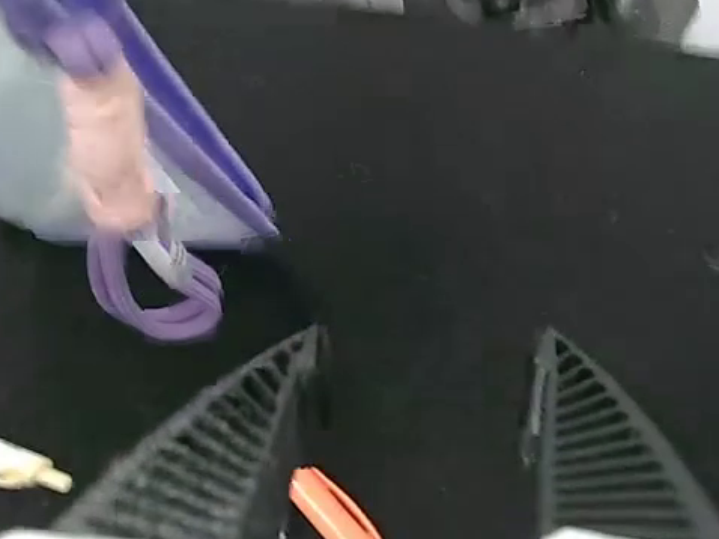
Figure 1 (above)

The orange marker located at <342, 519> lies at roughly 10 inches from the camera.
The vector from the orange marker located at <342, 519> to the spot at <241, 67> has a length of 10 inches.
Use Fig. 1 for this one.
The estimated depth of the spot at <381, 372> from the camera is 12 inches.
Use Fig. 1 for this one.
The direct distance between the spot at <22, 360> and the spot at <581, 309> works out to 10 inches.
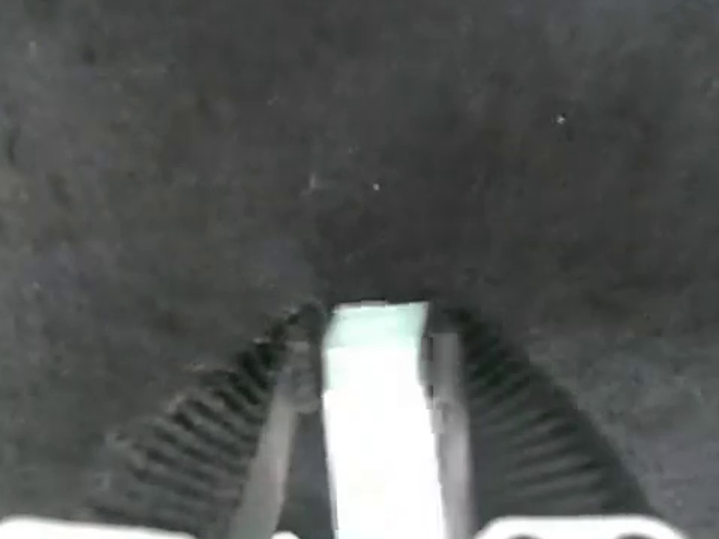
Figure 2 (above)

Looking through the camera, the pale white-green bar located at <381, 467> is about 5 inches away.
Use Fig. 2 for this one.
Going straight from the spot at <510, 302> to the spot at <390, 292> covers 1 inch.
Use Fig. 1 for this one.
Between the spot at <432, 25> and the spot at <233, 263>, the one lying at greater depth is the spot at <432, 25>.
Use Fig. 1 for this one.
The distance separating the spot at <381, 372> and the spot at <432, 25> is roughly 10 inches.
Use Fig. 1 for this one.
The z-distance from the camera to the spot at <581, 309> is 13 inches.
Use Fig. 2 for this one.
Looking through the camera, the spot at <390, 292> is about 6 inches away.
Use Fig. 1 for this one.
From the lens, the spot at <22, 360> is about 12 inches away.
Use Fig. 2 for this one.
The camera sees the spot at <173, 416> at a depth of 4 inches.
